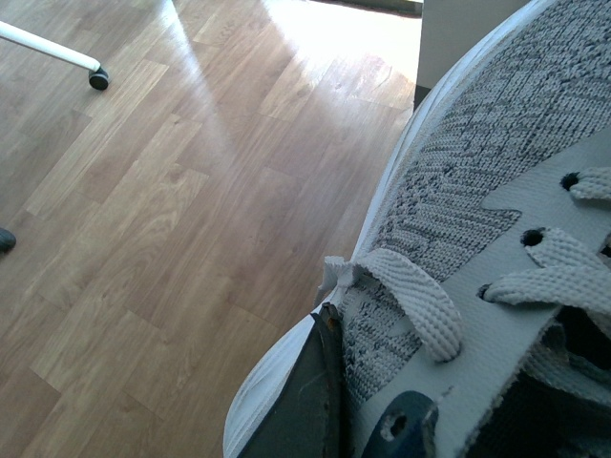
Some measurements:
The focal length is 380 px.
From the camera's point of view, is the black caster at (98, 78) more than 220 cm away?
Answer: nope
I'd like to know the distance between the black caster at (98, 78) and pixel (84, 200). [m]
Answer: ~0.374 m
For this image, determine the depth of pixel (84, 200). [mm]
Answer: ~836 mm
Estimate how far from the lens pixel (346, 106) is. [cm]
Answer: ~78.9 cm
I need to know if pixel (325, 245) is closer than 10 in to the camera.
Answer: nope
